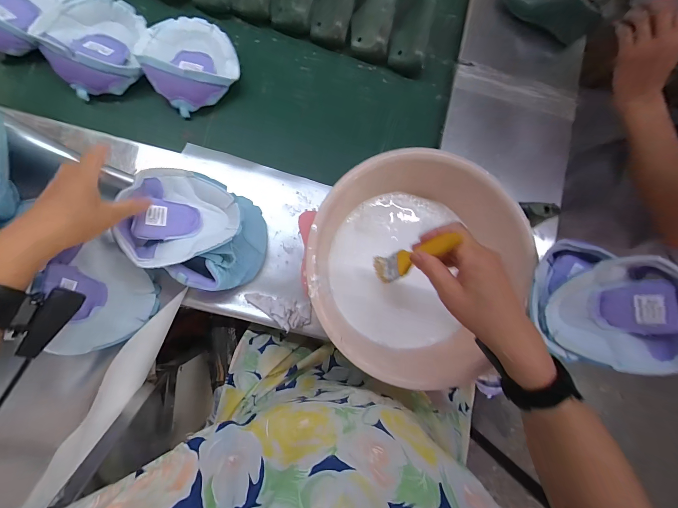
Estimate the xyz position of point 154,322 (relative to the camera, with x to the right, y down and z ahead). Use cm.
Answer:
(-26.0, 9.7, 42.8)

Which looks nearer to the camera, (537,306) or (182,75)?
(537,306)

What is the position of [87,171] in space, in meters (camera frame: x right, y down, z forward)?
(-0.296, -0.097, 0.357)

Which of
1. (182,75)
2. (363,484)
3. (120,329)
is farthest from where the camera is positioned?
(182,75)

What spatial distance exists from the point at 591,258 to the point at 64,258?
26.41 inches

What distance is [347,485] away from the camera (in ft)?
0.695

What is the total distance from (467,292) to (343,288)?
0.217 m

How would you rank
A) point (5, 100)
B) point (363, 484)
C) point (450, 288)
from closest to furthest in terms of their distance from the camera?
point (363, 484) → point (450, 288) → point (5, 100)

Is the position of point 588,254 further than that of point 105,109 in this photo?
No

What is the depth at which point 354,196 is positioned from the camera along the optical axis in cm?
44.4

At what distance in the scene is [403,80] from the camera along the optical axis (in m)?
0.599

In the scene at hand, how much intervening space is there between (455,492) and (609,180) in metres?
0.859

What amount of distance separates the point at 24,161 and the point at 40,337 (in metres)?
0.287

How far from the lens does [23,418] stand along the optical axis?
39.8 cm

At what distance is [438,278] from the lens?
1.034 feet

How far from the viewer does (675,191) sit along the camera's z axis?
57.4cm

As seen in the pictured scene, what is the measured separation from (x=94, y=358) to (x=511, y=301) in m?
0.544

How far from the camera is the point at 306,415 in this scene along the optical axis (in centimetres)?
28.1

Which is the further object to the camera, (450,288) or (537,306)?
(537,306)

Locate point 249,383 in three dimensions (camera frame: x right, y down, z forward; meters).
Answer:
(-0.141, 0.202, 0.475)

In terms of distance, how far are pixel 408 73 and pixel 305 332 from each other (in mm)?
521

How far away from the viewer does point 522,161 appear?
0.604 m

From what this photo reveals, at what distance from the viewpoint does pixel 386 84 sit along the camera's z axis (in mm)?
597
